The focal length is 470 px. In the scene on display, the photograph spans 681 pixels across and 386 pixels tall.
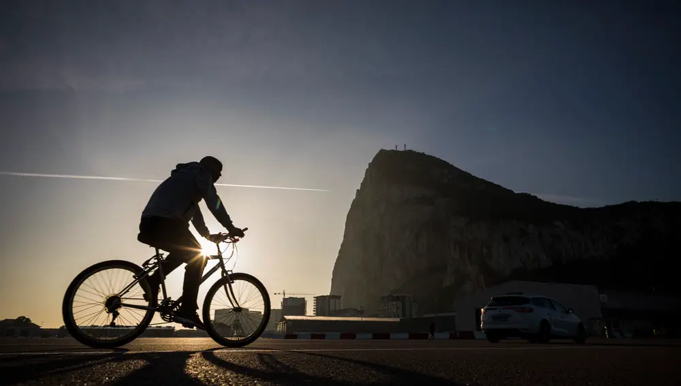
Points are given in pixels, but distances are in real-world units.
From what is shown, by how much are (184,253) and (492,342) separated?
11746 millimetres

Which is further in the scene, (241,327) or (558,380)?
(241,327)

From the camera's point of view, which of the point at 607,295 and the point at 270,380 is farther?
the point at 607,295

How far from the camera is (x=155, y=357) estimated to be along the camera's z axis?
10.8 feet

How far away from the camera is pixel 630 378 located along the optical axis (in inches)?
119

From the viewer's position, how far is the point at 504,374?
3.03 metres

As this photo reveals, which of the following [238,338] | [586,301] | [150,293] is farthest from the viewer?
[586,301]

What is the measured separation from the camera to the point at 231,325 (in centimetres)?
555

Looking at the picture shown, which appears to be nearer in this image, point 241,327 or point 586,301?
point 241,327

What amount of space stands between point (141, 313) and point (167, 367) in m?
2.13

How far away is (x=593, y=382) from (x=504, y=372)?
56 cm

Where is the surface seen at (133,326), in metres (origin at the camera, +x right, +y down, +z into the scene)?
(-2.07, 1.33, 4.66)

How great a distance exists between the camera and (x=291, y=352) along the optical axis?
4301 millimetres

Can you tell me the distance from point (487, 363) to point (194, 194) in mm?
3301

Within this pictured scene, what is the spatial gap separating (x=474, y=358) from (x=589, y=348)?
375cm

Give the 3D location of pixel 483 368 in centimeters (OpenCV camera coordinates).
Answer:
(102, 125, 332)

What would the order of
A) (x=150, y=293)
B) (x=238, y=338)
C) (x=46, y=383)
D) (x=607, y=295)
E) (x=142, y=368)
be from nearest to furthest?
(x=46, y=383), (x=142, y=368), (x=150, y=293), (x=238, y=338), (x=607, y=295)

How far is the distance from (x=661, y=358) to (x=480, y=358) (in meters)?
2.40

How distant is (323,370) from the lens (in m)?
2.89

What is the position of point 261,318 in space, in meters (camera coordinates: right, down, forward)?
(-0.99, 1.57, 5.82)

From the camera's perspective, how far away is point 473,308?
2180 inches

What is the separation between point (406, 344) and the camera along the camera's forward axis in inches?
370

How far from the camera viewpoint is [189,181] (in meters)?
4.95
